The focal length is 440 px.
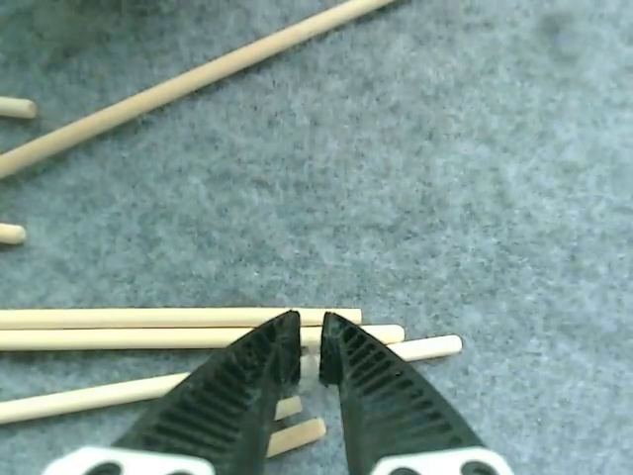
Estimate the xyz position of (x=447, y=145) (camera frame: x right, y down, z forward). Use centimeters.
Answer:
(4.0, -3.1, 15.0)

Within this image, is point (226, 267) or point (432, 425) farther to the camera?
point (226, 267)

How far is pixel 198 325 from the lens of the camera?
0.432 ft

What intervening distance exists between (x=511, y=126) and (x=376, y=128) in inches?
1.84

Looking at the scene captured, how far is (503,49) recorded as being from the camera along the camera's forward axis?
158 mm

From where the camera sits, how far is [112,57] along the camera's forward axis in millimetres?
146

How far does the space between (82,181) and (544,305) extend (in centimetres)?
15.1

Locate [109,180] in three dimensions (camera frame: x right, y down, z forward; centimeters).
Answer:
(-6.8, -1.8, 14.0)

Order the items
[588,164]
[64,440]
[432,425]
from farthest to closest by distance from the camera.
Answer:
[588,164]
[64,440]
[432,425]

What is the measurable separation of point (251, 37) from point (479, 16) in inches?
3.18

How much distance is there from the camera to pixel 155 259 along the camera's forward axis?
0.449 feet

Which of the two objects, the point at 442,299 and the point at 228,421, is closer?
the point at 228,421

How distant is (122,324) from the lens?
13.0 centimetres

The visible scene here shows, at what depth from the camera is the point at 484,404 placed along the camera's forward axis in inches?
5.43

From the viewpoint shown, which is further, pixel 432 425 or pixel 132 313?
pixel 132 313

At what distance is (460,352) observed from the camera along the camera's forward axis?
0.458 ft

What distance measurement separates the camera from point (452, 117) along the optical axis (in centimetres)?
15.2

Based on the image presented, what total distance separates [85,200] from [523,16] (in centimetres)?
16.2

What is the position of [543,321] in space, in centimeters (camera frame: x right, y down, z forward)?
(6.9, 2.7, 14.3)

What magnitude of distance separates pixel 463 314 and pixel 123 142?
4.76 inches

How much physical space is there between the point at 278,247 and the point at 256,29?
7.6 centimetres

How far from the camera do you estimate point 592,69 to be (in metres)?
0.16

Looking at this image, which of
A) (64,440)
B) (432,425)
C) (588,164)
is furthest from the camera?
(588,164)
